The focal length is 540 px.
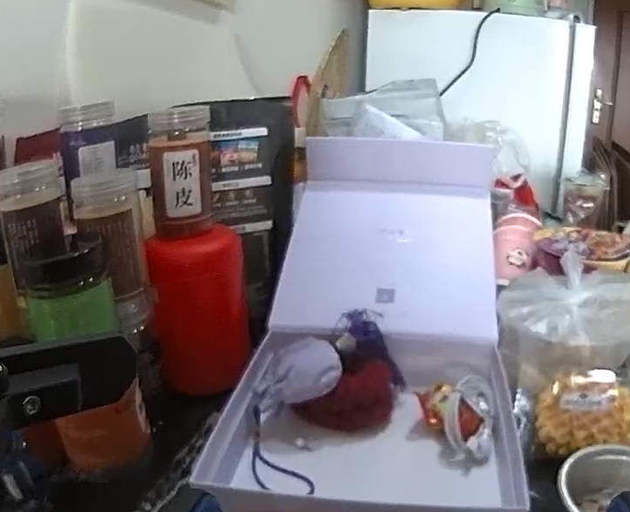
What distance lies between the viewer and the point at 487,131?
87.3cm

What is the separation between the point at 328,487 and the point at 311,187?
1.236ft

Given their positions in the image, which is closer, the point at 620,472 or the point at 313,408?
the point at 620,472

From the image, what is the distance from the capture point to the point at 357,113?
0.80m

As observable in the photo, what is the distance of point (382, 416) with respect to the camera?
0.45m

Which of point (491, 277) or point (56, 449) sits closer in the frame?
point (56, 449)

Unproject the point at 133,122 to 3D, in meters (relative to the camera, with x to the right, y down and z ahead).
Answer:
(-0.201, -0.149, 0.552)

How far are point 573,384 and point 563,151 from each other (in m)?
0.82

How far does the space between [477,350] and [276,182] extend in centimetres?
28.1

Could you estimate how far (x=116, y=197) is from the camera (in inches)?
16.36

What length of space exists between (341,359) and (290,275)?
135 mm

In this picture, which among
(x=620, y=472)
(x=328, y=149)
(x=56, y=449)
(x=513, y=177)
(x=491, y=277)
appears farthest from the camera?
(x=513, y=177)

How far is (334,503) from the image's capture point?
0.30 m

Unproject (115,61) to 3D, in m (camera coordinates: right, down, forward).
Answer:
(-0.257, -0.249, 0.614)

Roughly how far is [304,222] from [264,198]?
0.191 ft

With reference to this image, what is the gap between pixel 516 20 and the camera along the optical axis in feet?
3.40

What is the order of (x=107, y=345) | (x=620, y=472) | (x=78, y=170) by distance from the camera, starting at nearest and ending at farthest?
(x=107, y=345) → (x=620, y=472) → (x=78, y=170)

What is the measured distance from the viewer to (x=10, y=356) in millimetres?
105

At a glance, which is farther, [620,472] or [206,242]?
[206,242]

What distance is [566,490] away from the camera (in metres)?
0.29

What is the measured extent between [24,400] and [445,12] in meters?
1.19

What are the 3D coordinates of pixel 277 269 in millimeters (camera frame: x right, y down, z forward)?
(-43, 14, 614)

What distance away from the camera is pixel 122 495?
0.39m
